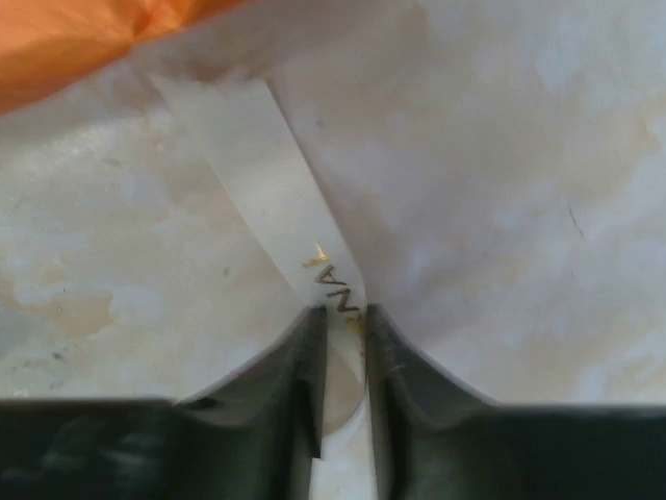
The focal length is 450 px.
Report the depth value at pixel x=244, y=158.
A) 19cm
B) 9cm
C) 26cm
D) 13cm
D) 13cm
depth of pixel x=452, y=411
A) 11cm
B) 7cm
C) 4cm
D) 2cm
B) 7cm
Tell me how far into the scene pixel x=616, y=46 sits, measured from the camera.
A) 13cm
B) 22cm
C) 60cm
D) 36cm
A) 13cm
